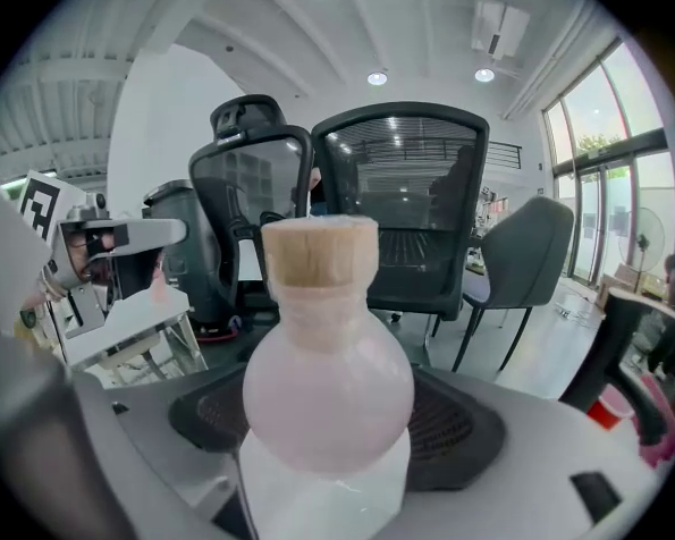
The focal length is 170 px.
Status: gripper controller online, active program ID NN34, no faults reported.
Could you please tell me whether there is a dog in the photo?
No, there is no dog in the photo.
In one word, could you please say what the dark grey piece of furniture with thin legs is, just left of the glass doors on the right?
Chair
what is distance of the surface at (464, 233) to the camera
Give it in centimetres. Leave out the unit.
46.7
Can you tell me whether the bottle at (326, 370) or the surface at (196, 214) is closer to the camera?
bottle at (326, 370)
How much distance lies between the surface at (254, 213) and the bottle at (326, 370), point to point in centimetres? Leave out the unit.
69.1
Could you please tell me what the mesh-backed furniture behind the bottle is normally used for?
It is normally used for sitting on.
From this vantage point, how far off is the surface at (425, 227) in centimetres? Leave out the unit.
49.7
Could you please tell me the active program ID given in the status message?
NN34
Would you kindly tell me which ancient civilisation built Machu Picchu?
The Inca civilisation
